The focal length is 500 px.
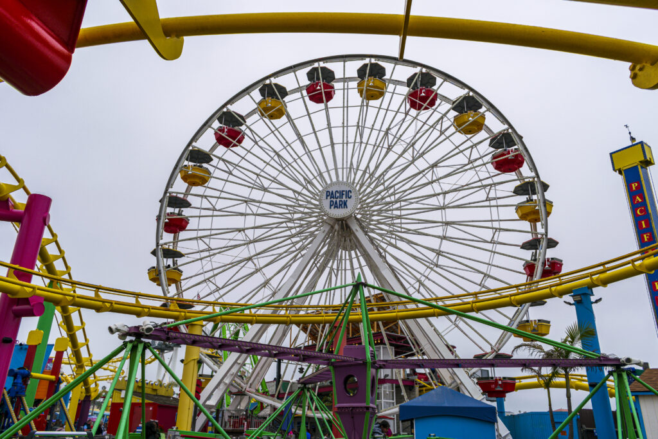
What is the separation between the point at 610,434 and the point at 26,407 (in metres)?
13.9

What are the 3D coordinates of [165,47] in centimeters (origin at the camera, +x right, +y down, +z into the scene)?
(-81, -85, 249)

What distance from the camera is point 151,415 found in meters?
21.0

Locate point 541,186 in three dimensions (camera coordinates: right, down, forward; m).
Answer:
(7.75, -1.22, 18.39)

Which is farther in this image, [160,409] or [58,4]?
[160,409]

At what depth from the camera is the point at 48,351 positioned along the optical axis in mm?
26312

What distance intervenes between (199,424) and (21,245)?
24.9 feet

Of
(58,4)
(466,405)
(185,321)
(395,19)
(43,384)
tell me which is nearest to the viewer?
(58,4)

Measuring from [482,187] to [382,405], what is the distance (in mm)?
12367

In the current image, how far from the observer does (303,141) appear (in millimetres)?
19031

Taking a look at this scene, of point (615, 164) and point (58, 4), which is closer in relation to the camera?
point (58, 4)

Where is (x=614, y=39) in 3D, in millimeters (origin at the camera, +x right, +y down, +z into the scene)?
(1538, -969, 2715)

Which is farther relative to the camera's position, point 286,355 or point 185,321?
point 286,355

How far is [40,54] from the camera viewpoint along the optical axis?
4.59 feet

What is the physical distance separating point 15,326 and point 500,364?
1083cm

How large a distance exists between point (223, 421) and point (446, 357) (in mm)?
8063

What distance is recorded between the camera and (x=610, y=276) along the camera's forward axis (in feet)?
40.4

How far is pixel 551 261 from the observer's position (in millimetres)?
18859

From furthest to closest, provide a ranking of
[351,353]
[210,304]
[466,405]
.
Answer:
1. [210,304]
2. [466,405]
3. [351,353]

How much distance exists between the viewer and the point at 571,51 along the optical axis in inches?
106

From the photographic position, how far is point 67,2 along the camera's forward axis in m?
1.51

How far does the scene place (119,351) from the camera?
594cm

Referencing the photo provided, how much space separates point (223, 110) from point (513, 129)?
11.1 metres
